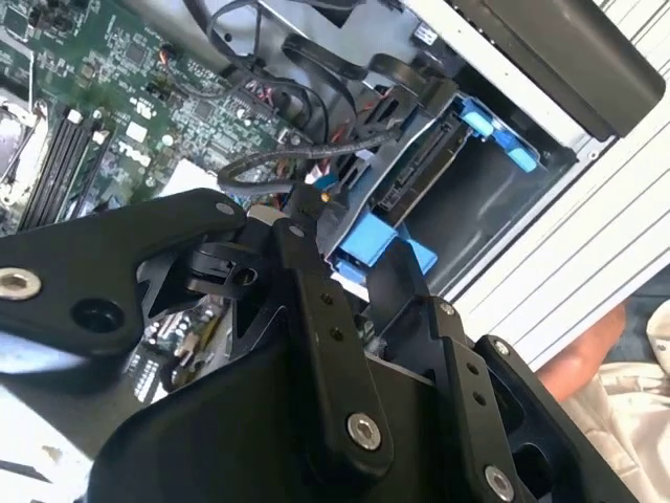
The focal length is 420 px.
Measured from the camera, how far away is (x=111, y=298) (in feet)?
0.219

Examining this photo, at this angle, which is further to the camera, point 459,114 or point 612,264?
point 612,264

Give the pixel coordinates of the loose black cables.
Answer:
(288, 152)

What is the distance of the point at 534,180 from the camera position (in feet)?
0.734

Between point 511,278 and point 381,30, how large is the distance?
302mm

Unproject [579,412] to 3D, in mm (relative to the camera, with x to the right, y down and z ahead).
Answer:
(367, 242, 614)

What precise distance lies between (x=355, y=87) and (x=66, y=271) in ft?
0.958

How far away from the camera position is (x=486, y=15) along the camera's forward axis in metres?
0.166

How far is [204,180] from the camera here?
343 mm

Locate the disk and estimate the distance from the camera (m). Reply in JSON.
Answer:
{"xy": [421, 171], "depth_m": 0.217}

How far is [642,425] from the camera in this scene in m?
0.629

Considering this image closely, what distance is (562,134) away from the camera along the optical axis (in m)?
0.192

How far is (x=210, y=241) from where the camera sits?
0.340 feet

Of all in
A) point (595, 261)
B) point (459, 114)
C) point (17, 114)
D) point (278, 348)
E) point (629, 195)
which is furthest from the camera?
point (595, 261)

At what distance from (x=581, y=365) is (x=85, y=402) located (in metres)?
0.657

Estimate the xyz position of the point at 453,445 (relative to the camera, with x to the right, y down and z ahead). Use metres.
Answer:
(0.021, 0.035, 0.074)

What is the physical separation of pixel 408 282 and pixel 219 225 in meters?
0.061

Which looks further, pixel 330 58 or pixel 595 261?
pixel 595 261

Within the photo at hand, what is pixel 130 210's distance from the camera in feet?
0.289
